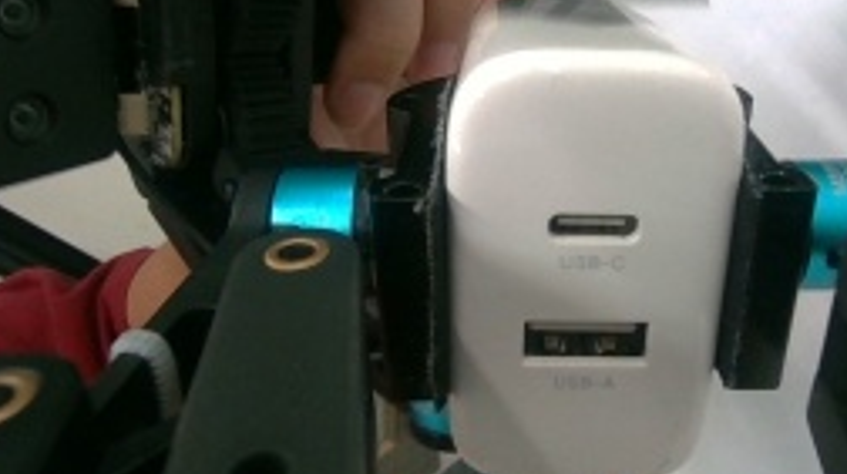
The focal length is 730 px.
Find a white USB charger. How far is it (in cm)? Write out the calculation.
Pixel: (583, 146)
Edges: (452, 240), (727, 240)
Span in the image = 727 − 452 = 275 px
Actual span ≈ 3.2 cm
Distance = focal length × actual span ÷ span in the image = 730 × 3.2 ÷ 275 = 8.5 cm
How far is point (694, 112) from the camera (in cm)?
8.1
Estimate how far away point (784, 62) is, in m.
0.27
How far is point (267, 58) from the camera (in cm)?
15.0
